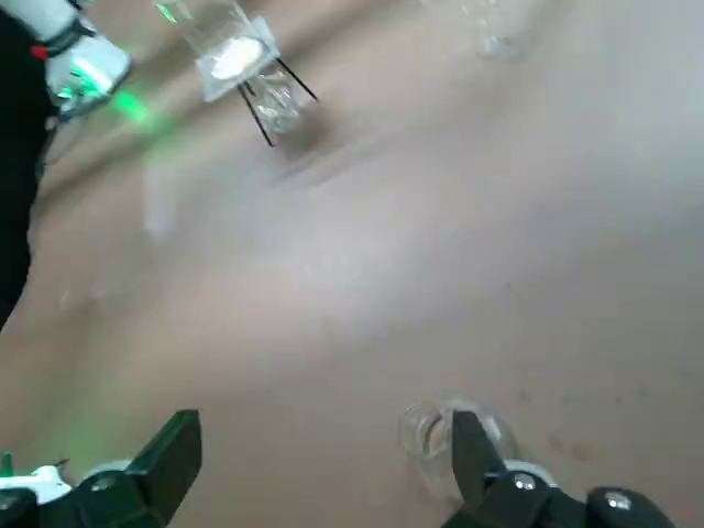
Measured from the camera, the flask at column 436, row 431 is 16.2 in away.
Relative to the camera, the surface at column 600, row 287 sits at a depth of 16.2 in.
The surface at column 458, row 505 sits 14.9 in from the camera.
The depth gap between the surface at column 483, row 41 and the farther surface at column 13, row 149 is 13.8 in.
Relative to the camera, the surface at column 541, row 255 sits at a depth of 17.7 in.
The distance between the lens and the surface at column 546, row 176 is 19.2 in.
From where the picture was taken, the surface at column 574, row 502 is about 3.8 in away.
